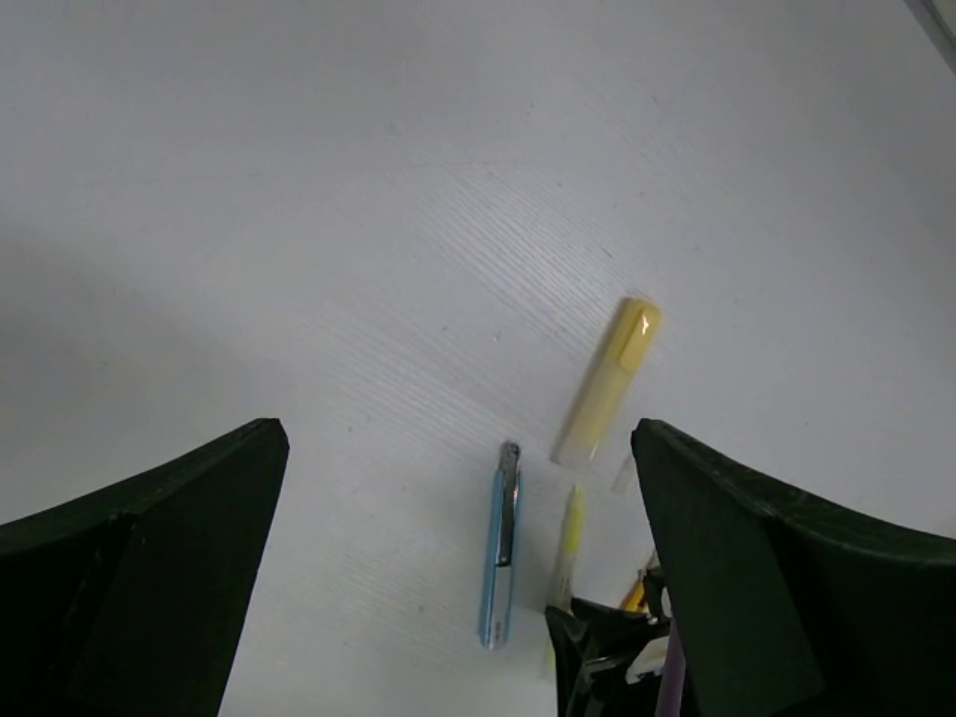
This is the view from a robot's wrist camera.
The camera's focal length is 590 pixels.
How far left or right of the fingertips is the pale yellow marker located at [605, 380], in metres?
Looks like 0.085 metres to the right.
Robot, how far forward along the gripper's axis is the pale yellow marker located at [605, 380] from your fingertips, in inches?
The pale yellow marker located at [605, 380] is 5.8 inches ahead.
